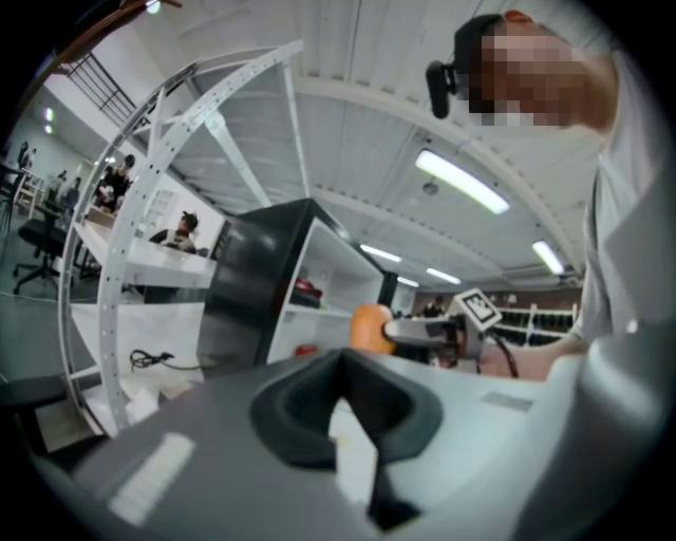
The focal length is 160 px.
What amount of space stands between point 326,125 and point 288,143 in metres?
1.197

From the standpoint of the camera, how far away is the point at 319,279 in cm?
58.3

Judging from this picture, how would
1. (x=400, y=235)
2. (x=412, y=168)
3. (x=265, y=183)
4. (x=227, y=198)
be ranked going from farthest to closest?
(x=400, y=235) > (x=412, y=168) > (x=265, y=183) > (x=227, y=198)

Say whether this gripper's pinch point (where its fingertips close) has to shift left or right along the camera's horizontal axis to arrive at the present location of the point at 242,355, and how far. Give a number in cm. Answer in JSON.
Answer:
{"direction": "left", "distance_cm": 16.3}

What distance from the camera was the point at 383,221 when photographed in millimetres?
2966

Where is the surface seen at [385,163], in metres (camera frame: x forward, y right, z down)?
(1.799, 0.593, -1.391)

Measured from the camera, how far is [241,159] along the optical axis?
16.61 inches

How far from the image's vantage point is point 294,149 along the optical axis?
788 millimetres

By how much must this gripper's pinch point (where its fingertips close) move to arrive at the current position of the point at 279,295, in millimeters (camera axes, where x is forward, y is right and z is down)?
(103, -92, -18)

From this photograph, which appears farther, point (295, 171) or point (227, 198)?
point (295, 171)

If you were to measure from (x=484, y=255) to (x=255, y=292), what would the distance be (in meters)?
4.379

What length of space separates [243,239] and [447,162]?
171.1 centimetres

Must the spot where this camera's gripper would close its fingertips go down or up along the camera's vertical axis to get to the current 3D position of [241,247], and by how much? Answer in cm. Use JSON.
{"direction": "up", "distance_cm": 10.2}

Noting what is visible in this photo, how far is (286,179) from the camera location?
112.7 cm

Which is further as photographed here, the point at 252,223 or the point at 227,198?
the point at 227,198

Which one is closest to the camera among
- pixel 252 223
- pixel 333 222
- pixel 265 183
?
pixel 333 222

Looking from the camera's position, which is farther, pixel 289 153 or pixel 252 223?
pixel 289 153

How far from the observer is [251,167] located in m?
1.058

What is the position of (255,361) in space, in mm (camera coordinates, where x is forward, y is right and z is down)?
(195, -121, 133)

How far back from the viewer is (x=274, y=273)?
0.219 metres

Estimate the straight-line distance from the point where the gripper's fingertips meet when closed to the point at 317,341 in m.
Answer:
0.537

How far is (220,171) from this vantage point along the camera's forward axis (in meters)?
0.505

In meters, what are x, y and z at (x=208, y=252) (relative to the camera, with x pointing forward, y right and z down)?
(2.818, -2.779, -0.386)

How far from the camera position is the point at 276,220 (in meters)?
0.262

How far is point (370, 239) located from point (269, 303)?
13.761 ft

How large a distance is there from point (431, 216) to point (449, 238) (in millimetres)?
852

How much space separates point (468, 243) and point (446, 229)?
686 millimetres
